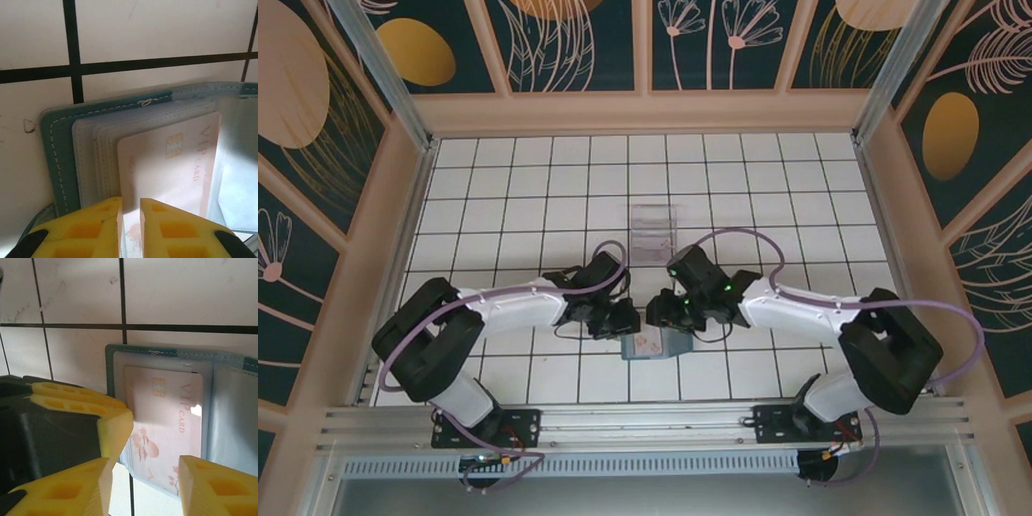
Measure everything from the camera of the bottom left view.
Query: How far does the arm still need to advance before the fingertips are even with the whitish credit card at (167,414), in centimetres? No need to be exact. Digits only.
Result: 4
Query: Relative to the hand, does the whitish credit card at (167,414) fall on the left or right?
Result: right
